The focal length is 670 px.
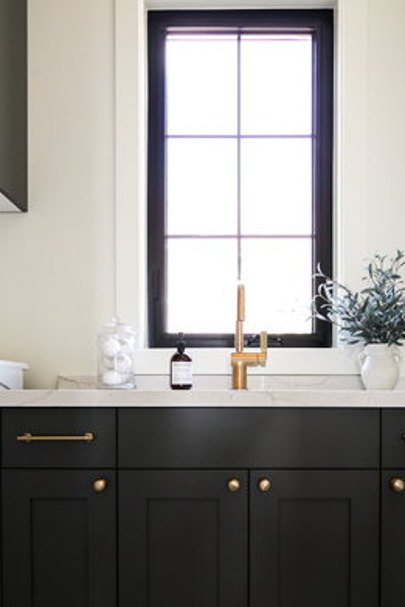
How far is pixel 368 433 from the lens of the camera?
1.62 metres

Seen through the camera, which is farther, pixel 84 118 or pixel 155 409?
pixel 84 118

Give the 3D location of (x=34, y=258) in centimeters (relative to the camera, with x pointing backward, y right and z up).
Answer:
(-228, -55, 14)

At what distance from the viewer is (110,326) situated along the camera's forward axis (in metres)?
2.09

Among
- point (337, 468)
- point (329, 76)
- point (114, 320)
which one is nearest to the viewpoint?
point (337, 468)

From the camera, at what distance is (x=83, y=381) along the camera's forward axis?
2188 millimetres

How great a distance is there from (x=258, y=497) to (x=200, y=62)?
1.59 m

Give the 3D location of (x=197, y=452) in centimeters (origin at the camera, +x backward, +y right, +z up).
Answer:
(-163, -1, -37)

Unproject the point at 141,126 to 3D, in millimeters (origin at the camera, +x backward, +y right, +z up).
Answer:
(-2364, -199, 575)

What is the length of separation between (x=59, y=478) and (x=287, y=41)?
172 cm

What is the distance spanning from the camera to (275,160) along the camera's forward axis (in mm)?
2454

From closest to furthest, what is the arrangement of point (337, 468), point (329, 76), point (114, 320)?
point (337, 468) < point (114, 320) < point (329, 76)

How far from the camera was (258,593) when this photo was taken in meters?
1.57

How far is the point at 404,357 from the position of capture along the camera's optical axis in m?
2.22

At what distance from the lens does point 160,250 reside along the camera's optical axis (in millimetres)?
2407

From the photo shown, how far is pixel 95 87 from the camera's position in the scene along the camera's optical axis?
93.0 inches

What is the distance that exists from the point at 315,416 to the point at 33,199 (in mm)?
1245

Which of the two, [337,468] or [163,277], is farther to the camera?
[163,277]

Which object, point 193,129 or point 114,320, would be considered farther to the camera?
point 193,129

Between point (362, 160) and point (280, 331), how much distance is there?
0.62 meters

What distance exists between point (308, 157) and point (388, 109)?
0.30 metres

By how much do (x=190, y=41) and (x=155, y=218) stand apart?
24.6 inches

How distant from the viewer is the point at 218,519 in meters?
1.60
